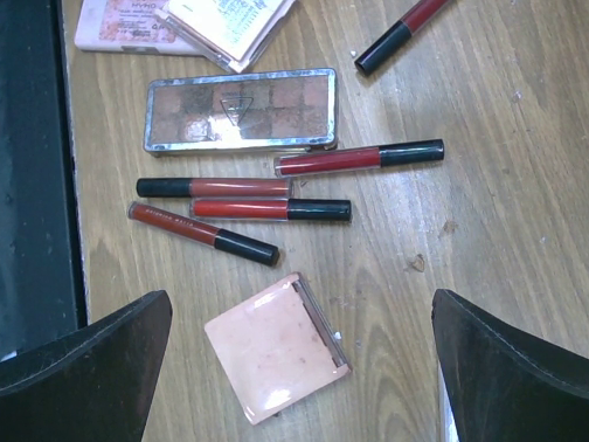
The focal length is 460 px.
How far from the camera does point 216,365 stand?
283 mm

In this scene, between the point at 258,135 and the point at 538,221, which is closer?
the point at 538,221

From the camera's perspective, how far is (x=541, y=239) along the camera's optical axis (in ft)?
0.848

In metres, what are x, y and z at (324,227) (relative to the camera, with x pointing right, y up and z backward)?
(0.019, -0.004, -0.287)

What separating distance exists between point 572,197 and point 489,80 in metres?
0.088

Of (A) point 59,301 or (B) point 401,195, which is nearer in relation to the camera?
(B) point 401,195

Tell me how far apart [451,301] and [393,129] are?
184 millimetres

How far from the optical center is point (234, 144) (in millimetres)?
302

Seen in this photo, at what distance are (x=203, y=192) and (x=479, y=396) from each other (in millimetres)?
229

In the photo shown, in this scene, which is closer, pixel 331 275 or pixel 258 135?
pixel 331 275

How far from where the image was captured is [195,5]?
0.308 meters

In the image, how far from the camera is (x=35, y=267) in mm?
325

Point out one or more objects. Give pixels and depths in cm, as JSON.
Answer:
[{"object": "brown palette", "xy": [241, 110], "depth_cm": 30.5}, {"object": "pink palette", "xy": [127, 20], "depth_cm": 33.7}, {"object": "lone tube", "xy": [420, 11], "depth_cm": 29.2}, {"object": "labelled compact", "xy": [231, 7], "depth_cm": 30.9}, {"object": "peach compact", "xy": [279, 350], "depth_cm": 26.6}]

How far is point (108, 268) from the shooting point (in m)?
0.313

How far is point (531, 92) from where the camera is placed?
277 mm

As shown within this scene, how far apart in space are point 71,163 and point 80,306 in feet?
0.341

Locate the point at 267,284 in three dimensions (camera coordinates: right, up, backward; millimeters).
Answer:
(-17, -40, -287)

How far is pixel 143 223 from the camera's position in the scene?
31.4 cm
